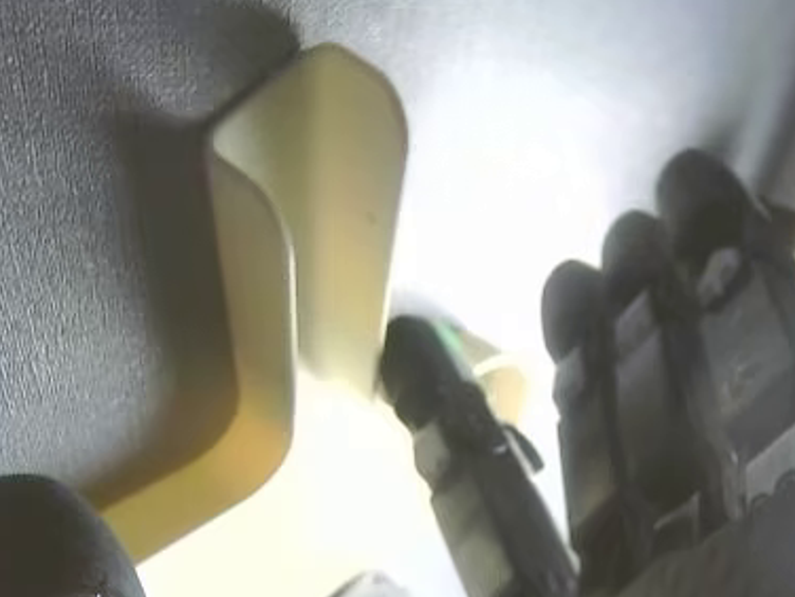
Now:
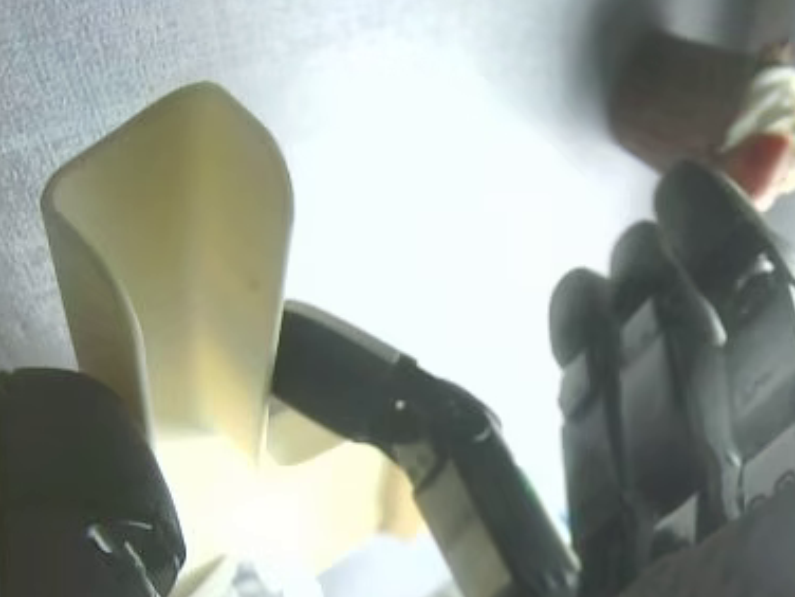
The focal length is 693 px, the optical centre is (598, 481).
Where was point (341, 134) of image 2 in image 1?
[525, 239]
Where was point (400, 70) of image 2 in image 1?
[570, 198]
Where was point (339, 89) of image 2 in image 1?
[534, 208]
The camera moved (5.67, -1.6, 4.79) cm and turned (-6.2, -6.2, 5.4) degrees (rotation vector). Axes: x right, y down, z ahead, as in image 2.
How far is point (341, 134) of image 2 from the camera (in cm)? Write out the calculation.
In image 1: (525, 239)
Lens distortion: small
With the camera's turn undone = (525, 239) rotated by (6.2, 6.2, -5.4) degrees = (572, 158)
Parallax in x = 572 - 341 = 231 px
Pixels from centre = 572 - 598 = -26 px
Depth = (focal length * move right - pixels from centre * move ahead) / parallax = (693 * 5.67 - (-26) * 4.79) / 231 = (3929.31 - (-124.54)) / 231 = 4053.85 / 231 = 17.5 cm
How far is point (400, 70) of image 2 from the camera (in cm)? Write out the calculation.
In image 1: (570, 198)
Lens distortion: small
With the camera's turn undone = (570, 198) rotated by (6.2, 6.2, -5.4) degrees = (614, 107)
Parallax in x = 614 - 400 = 214 px
Pixels from centre = 614 - 598 = 16 px
Depth = (focal length * move right - pixels from centre * move ahead) / parallax = (693 * 5.67 - 16 * 4.79) / 214 = (3929.31 - 76.64) / 214 = 3852.67 / 214 = 18.0 cm
